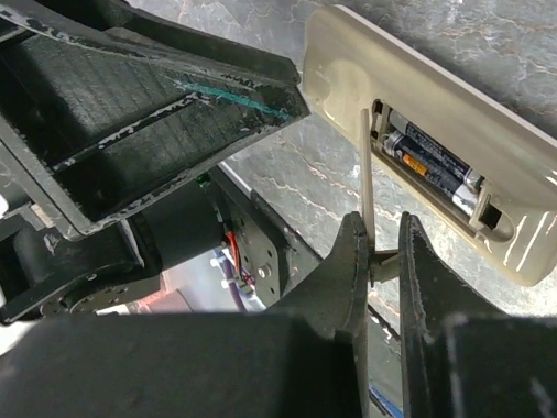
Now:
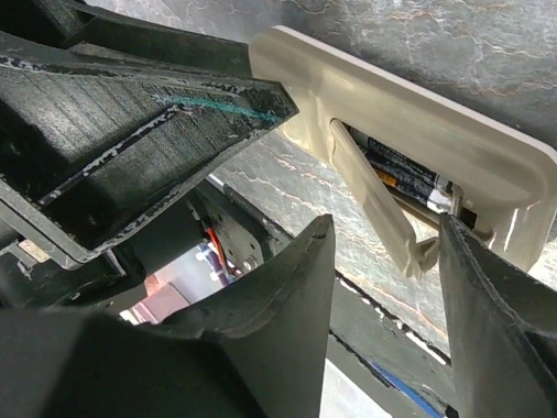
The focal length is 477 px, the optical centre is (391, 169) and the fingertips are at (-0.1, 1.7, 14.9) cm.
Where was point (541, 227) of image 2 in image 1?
out of view
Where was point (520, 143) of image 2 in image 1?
[554, 149]
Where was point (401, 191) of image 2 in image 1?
[429, 181]
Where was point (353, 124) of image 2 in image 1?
[396, 107]
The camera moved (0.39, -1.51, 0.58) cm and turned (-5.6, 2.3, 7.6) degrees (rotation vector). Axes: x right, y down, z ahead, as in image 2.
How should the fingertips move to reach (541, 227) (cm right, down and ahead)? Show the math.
Match in image 1: out of view, so can't triangulate
Depth by eye ~ 13.3 cm
Right of the camera = (x - centre x) * depth / focal length = (541 - 391) * 13.3 / 477 = 4.2 cm
Down from the camera = (y - centre y) * depth / focal length = (227 - 169) * 13.3 / 477 = 1.6 cm
From the fingertips = (right, down, depth) - fingertips = (4.2, 1.6, 13.3) - (-0.1, 1.7, 14.9) = (4.3, -0.1, -1.6) cm
Is that point where the fingertips would close? maybe
